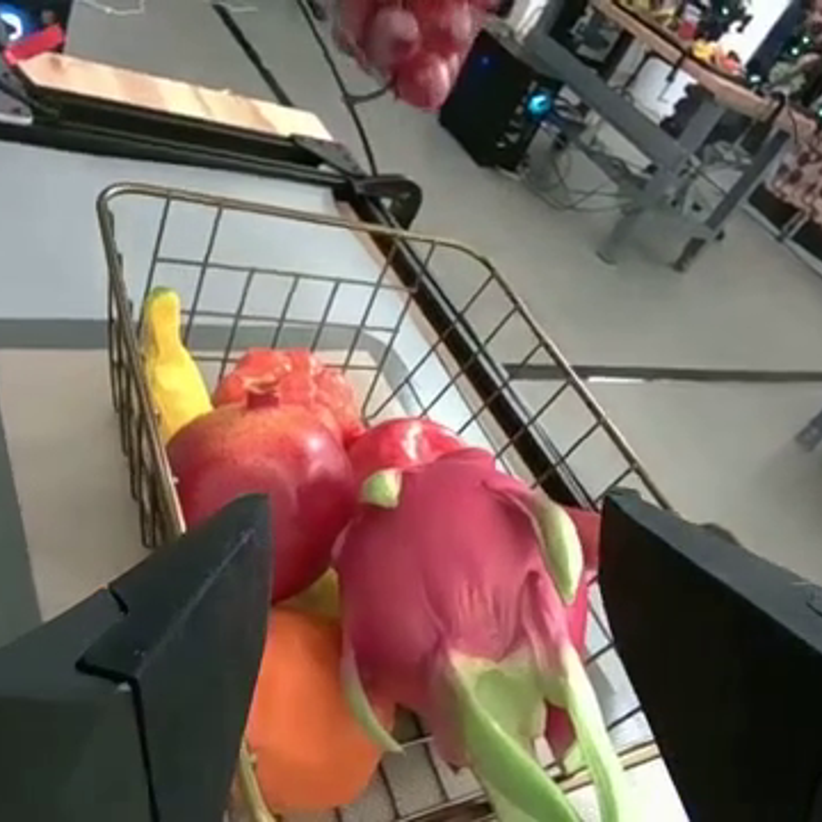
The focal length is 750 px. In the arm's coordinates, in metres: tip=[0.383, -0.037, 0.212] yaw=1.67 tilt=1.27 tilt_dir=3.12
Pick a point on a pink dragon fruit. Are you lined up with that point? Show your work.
Pink dragon fruit: at (453, 581)
Spot straight below the gripper: below the image
Gap right in the image ~ 0.048 m
Gap up in the image ~ 0.068 m
Image right, in the arm's axes = (cos(yaw), sin(yaw)) = (cos(1.67), sin(1.67)) = (-0.099, 0.995)
Image up, in the arm's axes = (-sin(yaw), cos(yaw)) = (-0.995, -0.099)
Move = gap right * image right + gap up * image up = 0.048 * (-0.099, 0.995) + 0.068 * (-0.995, -0.099) = (-0.072, 0.041) m
Target = tip + move = (0.383, -0.037) + (-0.072, 0.041) = (0.311, 0.004) m
Length of the move = sqrt((-0.072)**2 + 0.041**2) = 0.083 m
Lined up (within 0.02 m)? 0.083 >= 0.02, so no
